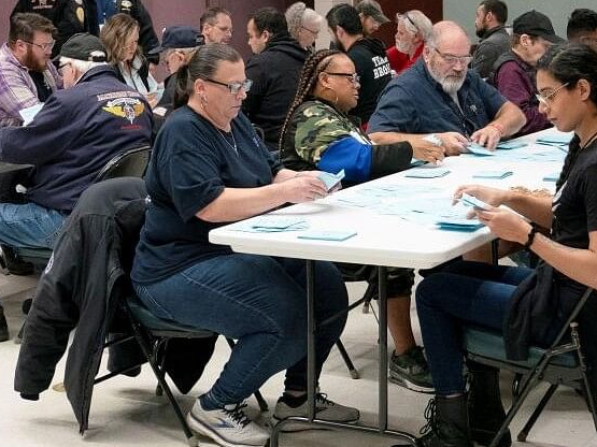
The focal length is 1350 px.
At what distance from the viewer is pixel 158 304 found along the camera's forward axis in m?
4.22

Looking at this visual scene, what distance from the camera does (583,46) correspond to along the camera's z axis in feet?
12.3

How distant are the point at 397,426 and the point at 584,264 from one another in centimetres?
119

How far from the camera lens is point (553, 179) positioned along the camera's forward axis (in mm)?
4818

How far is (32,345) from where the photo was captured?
442cm

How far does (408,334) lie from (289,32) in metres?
3.85

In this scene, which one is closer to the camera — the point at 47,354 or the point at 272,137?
the point at 47,354

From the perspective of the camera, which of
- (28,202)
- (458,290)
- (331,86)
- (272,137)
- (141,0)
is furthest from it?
(141,0)

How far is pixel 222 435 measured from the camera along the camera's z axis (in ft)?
14.0

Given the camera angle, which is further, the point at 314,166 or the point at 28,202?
the point at 28,202

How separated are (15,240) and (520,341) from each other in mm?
2535

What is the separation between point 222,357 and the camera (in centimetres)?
539

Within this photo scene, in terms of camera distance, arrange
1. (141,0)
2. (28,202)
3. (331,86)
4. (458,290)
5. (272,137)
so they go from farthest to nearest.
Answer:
(141,0)
(272,137)
(28,202)
(331,86)
(458,290)

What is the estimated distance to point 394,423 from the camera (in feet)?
14.8

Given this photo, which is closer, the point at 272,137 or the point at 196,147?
the point at 196,147

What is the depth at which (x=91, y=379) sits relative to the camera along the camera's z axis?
432 centimetres

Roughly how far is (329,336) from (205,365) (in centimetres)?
68

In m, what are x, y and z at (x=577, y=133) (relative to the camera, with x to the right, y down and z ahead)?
(0.79, -0.25, 3.77)

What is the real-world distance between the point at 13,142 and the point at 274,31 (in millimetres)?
2498

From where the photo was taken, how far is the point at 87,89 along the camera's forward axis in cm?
544

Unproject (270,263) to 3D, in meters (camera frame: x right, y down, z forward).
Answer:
(-0.09, 0.12, 4.19)

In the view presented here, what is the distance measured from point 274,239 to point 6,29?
7.19 metres

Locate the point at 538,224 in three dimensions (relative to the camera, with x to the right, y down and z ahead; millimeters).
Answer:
(729, 2, 4069)
